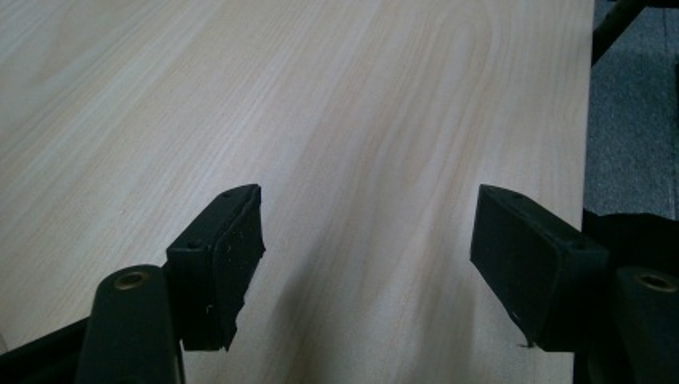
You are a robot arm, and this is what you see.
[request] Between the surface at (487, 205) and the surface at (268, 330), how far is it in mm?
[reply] 77 mm.
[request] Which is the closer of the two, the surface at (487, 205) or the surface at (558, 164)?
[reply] The surface at (487, 205).
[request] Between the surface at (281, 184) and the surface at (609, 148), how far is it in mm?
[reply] 1063 mm.
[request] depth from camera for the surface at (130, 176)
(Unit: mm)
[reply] 138 mm.
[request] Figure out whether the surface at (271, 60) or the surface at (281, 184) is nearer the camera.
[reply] The surface at (281, 184).
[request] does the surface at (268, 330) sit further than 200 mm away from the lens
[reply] No.
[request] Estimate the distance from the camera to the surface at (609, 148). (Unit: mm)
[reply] 898 mm.
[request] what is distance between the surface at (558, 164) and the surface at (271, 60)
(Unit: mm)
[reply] 137 mm.
